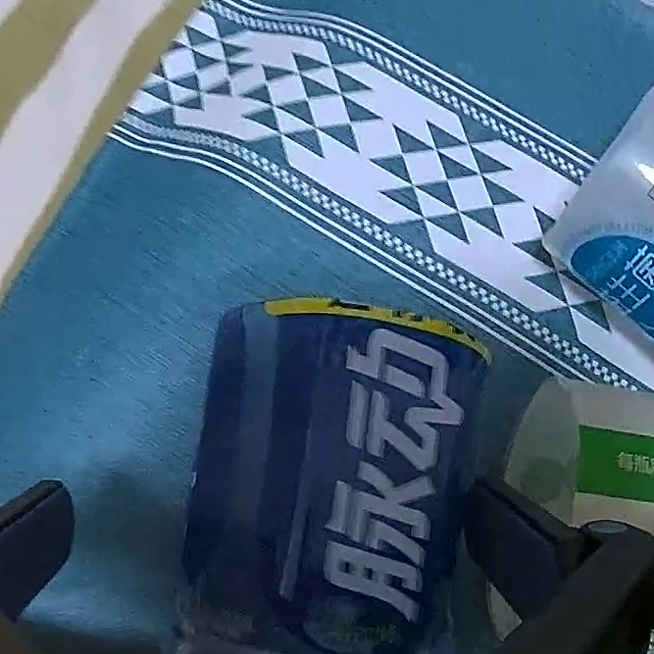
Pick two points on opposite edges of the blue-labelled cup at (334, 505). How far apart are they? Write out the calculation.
Actual size ≈ 4.8 cm
Edges: (192, 481), (460, 527)
Apparent size = √((460 - 192)² + (527 - 481)²) = 272 px
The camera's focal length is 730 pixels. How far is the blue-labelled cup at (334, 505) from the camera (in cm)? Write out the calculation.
Distance from the camera = focal length · actual size / apparent size = 730 · 4.8 / 272 = 12.9 cm
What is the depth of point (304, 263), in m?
0.195
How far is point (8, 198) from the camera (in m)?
0.404
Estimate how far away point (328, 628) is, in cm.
11.3
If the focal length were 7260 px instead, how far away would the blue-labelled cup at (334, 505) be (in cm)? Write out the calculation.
Distance from the camera = focal length · actual size / apparent size = 7260 · 4.8 / 272 = 128.1 cm
